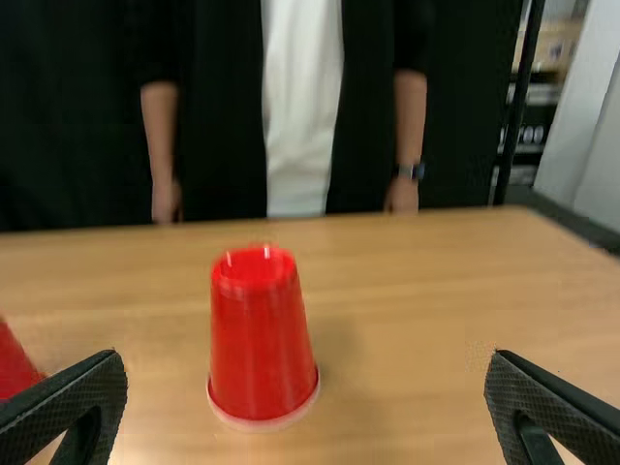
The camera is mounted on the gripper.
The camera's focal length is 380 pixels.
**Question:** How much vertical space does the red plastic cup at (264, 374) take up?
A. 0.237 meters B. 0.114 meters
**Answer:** B

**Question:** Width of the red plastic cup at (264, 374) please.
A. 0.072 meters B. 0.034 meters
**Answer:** A

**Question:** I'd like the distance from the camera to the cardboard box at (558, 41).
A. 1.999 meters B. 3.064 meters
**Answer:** A

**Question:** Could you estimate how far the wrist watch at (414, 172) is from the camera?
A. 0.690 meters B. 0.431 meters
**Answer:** A

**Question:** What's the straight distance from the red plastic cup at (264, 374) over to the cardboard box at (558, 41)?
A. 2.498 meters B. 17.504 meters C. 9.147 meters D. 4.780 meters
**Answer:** A

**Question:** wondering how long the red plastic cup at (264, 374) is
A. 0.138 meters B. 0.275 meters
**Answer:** A

